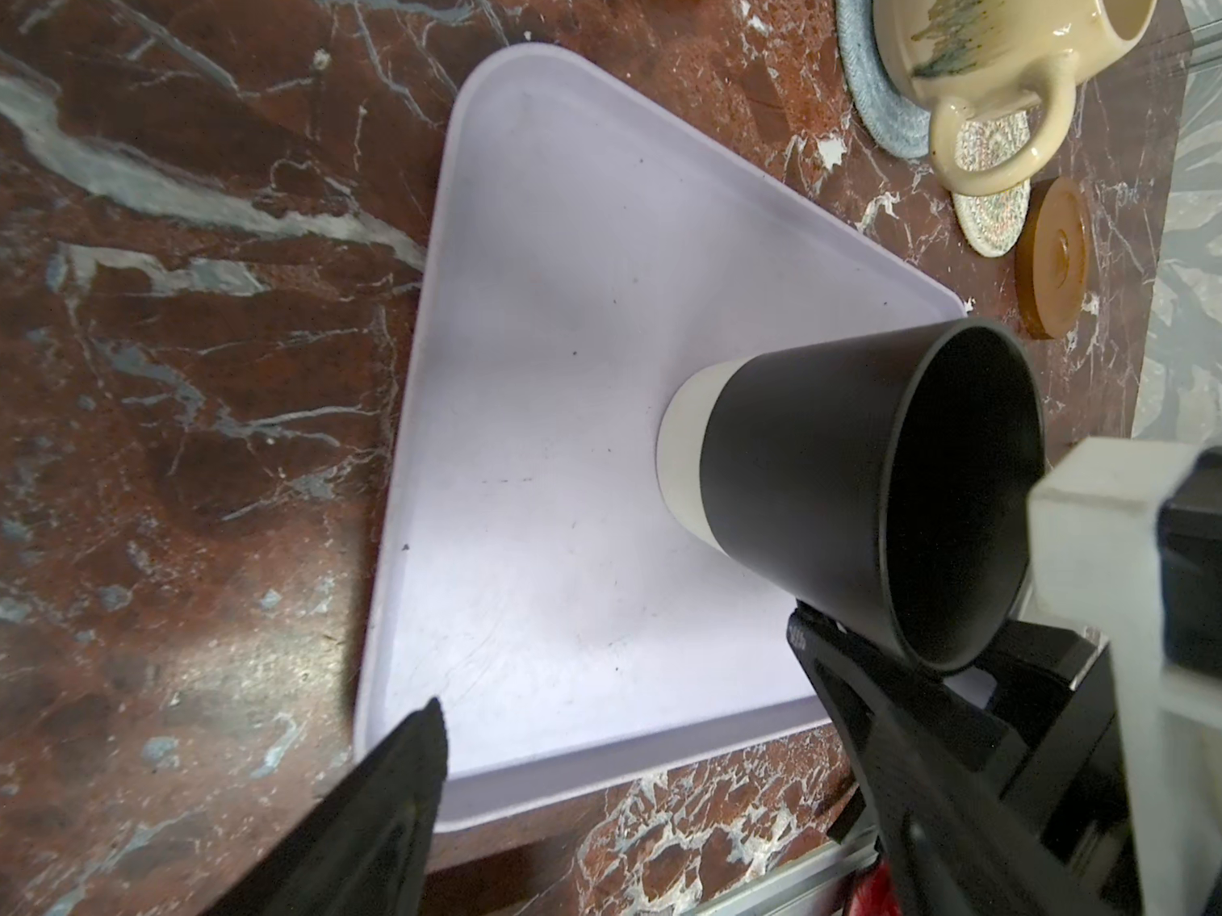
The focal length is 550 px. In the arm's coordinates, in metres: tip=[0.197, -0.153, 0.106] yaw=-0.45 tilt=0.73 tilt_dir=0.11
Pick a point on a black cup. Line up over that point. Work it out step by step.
Black cup: pixel (806, 466)
Spot straight below the gripper: (466, 578)
Error right in the picture ≈ 0.066 m
Error up in the picture ≈ 0.036 m
Picture right, in the arm's axes = (cos(yaw), sin(yaw)) = (cos(-0.45), sin(-0.45)) = (0.900, -0.435)
Picture up, in the arm's axes = (-sin(yaw), cos(yaw)) = (0.435, 0.900)
Move = error right · picture right + error up · picture up = 0.066 · (0.900, -0.435) + 0.036 · (0.435, 0.900) = (0.075, 0.004) m
Target = tip + move = (0.197, -0.153) + (0.075, 0.004) = (0.272, -0.149) m
Distance to move = √(0.075² + 0.004²) = 0.075 m
Lined up before moving (within 0.02 m)? 0.075 ≥ 0.02, so no
